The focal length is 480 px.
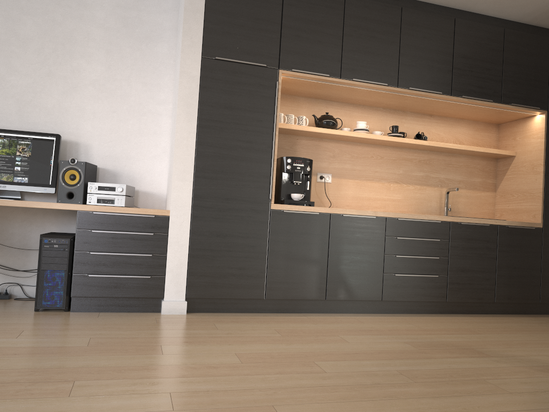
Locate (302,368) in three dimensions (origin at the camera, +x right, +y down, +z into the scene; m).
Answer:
(0.14, 0.80, 2.33)

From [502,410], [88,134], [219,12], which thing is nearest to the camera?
[502,410]

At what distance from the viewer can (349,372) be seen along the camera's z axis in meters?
2.31

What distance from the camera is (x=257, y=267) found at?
3626 millimetres

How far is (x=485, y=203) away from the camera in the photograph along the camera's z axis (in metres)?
4.93

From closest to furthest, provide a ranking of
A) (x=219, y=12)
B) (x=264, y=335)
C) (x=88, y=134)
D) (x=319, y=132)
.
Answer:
(x=264, y=335)
(x=219, y=12)
(x=88, y=134)
(x=319, y=132)

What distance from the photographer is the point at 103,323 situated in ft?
9.88

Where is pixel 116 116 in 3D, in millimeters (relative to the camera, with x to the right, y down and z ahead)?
(-1304, -737, 3927)

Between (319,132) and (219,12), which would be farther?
(319,132)

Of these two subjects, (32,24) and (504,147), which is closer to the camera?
(32,24)

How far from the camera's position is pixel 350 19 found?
3.88m

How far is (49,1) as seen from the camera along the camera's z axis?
12.5 ft

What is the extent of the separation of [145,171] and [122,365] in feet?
6.83

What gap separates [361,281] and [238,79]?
6.16 feet

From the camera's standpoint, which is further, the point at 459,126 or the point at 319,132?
the point at 459,126

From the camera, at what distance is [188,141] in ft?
11.5

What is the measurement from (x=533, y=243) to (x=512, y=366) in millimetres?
2125

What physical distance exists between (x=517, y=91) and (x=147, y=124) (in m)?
3.32

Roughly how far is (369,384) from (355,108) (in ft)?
9.72

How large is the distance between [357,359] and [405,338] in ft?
2.29

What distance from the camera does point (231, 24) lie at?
3.60 m

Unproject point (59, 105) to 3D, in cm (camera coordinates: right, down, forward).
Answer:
(-172, -80, 381)

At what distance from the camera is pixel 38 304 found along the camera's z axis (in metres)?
3.23
